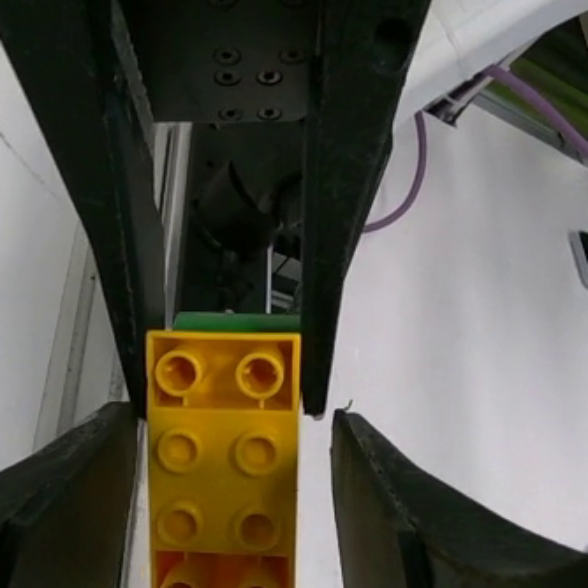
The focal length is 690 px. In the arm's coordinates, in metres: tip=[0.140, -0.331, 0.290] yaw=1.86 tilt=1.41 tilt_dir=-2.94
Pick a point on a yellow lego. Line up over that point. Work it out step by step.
Yellow lego: pixel (224, 391)
Where the gripper would land: (229, 423)
Offset right in the picture ≈ -0.005 m
Offset up in the picture ≈ 0.003 m
Picture right, in the arm's axes = (cos(yaw), sin(yaw)) = (cos(1.86), sin(1.86)) = (-0.285, 0.958)
Picture up, in the arm's axes = (-sin(yaw), cos(yaw)) = (-0.958, -0.285)
Move = offset right × picture right + offset up × picture up = -0.005 × (-0.285, 0.958) + 0.003 × (-0.958, -0.285) = (-0.001, -0.006) m
Goal = tip + move = (0.140, -0.331) + (-0.001, -0.006) = (0.139, -0.337) m
Length of the move = √((-0.001)² + (-0.006)²) = 0.006 m
Lined up already (within 0.02 m)? 0.006 < 0.02, so yes
